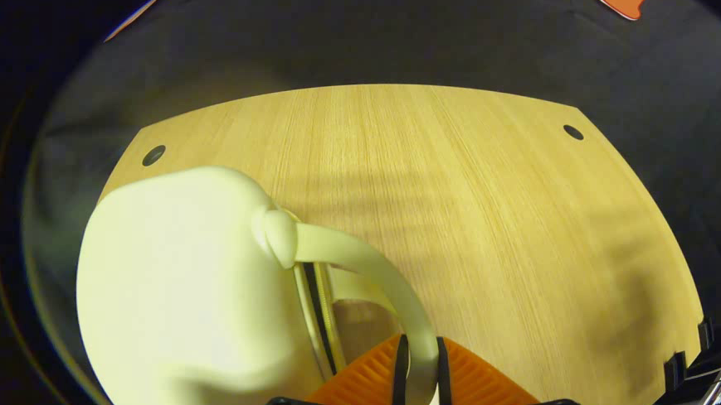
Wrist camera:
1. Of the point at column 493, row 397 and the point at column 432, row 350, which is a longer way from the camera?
point at column 432, row 350
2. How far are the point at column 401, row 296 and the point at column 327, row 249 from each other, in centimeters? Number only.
4.4
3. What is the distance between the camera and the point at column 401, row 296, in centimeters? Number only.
11.7
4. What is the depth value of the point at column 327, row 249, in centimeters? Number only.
12.7
